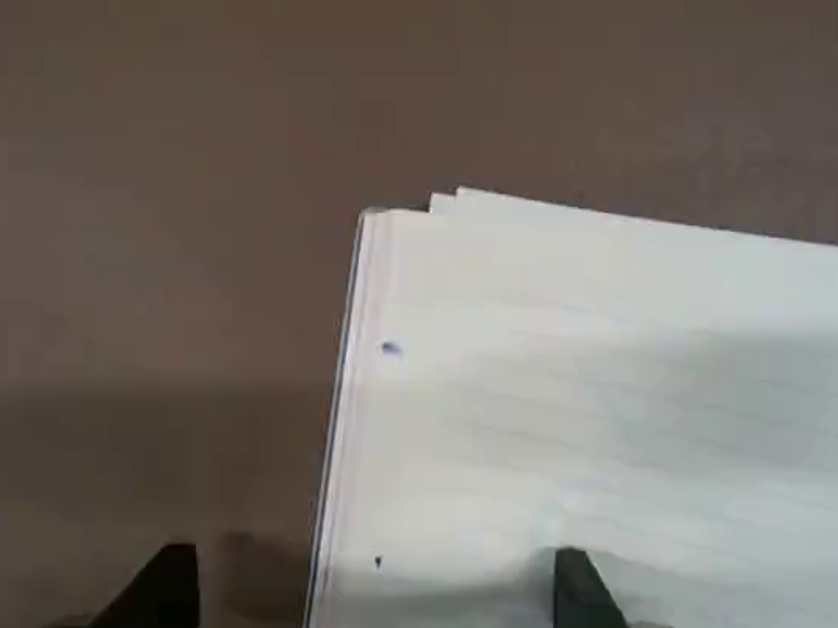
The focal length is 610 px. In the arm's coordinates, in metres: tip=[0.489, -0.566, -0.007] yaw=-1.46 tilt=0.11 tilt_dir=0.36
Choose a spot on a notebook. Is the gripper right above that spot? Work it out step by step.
Notebook: pixel (668, 398)
Spot straight below the gripper: (379, 556)
Offset right in the picture ~ 0.069 m
Offset up in the picture ~ 0.042 m
Picture right, in the arm's axes = (cos(yaw), sin(yaw)) = (cos(-1.46), sin(-1.46)) = (0.111, -0.994)
Picture up, in the arm's axes = (-sin(yaw), cos(yaw)) = (0.994, 0.111)
Move = offset right * picture right + offset up * picture up = 0.069 * (0.111, -0.994) + 0.042 * (0.994, 0.111) = (0.049, -0.064) m
Target = tip + move = (0.489, -0.566) + (0.049, -0.064) = (0.538, -0.630) m
Length of the move = sqrt(0.049**2 + (-0.064)**2) = 0.081 m
Lined up (within 0.02 m)? 0.081 >= 0.02, so no
